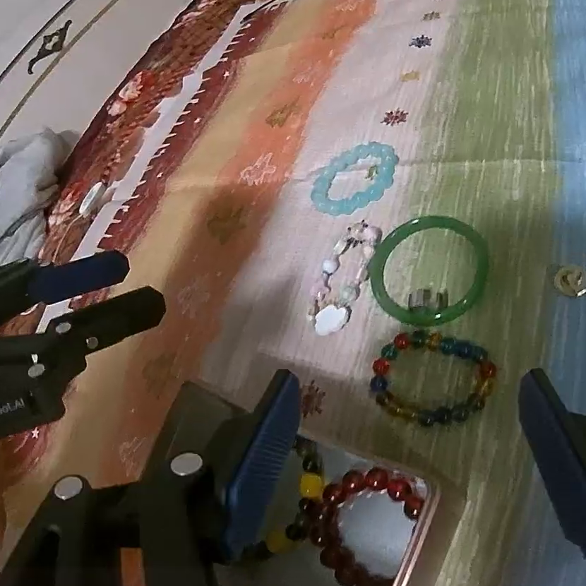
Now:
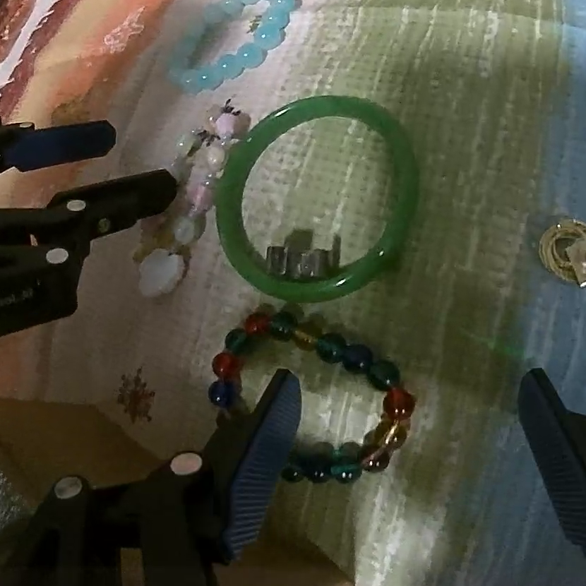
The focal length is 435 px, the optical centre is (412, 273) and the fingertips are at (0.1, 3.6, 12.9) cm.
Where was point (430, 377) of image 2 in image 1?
[503, 353]
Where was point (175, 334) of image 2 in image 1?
[342, 354]
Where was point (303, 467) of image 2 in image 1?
[433, 416]
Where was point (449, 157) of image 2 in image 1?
[502, 242]
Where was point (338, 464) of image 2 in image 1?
[455, 410]
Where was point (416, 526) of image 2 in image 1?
[505, 443]
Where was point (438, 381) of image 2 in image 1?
[508, 355]
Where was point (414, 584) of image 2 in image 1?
[506, 483]
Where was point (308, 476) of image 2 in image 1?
[437, 420]
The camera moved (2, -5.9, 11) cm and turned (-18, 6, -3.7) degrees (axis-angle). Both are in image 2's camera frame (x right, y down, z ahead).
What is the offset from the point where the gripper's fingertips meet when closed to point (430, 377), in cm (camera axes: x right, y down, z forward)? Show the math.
Same point in image 1: (503, 353)
Lens distortion: small
With the camera's turn undone = (503, 353) rotated by (18, -6, 3.7) degrees = (455, 219)
Parallax in y = 219 - 377 = -158 px
Pixels from centre = 219 - 273 = -54 px
Depth = (focal length × move down - pixels from centre × move ahead) / parallax = (435 × (-5.9) - (-54) × 11) / (-158) = (-2566.5 - (-594)) / (-158) = -1972.5 / (-158) = 12.5 cm
Right of the camera = (x - centre x) × depth / focal length = (430 - 412) × 12.5 / 435 = 0.5 cm
Down from the camera = (y - centre y) × depth / focal length = (377 - 273) × 12.5 / 435 = 3.0 cm
Offset = (right, down, depth) - fingertips = (0.5, 3.0, 12.5) - (0.1, 3.6, 12.9) = (0.4, -0.6, -0.4) cm
Is that point where the fingertips would close? yes
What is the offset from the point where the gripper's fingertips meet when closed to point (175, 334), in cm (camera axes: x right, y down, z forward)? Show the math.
Same point in image 1: (342, 354)
Lens distortion: significant, but it mostly cancels in the depth
With the camera's turn undone = (342, 354) rotated by (18, -6, 3.7) degrees = (294, 210)
Parallax in y = 210 - 334 = -124 px
Pixels from centre = 210 - 273 = -63 px
Depth = (focal length × move down - pixels from centre × move ahead) / parallax = (435 × (-5.9) - (-63) × 11) / (-124) = (-2566.5 - (-693)) / (-124) = -1873.5 / (-124) = 15.1 cm
Right of the camera ≈ -9.2 cm
Down from the camera ≈ 2.4 cm
Offset = (right, down, depth) - fingertips = (-9.2, 2.4, 15.1) - (0.1, 3.6, 12.9) = (-9.3, -1.2, 2.2) cm
Is that point where the fingertips would close? no
